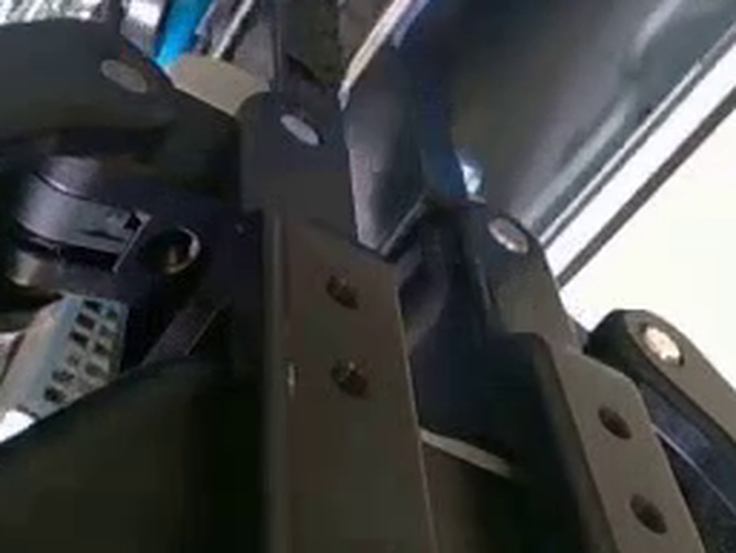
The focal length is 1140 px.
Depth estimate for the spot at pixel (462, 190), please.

Roughly 0.129 meters from the viewpoint.

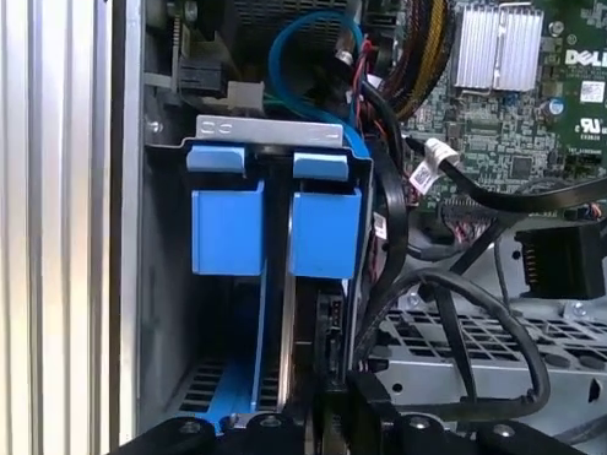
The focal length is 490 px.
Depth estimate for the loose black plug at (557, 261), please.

Roughly 0.094 meters from the viewpoint.

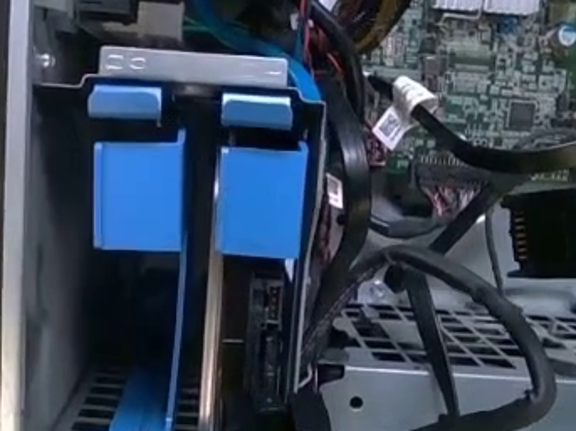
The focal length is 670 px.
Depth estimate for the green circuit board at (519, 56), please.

Roughly 0.299 meters from the viewpoint.

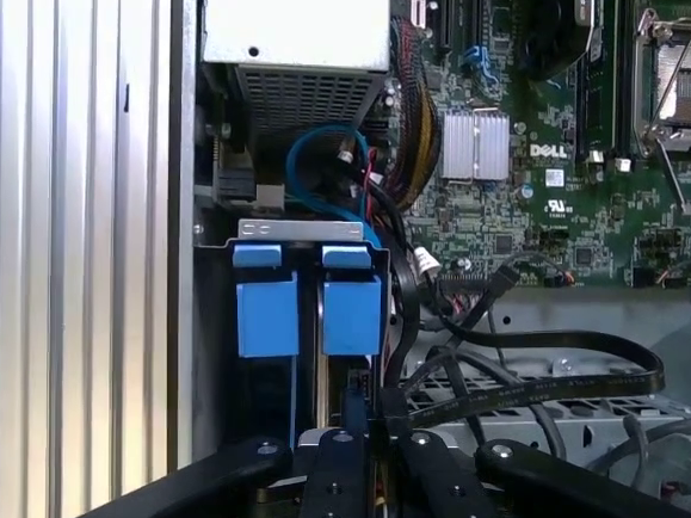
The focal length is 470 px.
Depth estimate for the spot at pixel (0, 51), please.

Roughly 0.294 meters from the viewpoint.

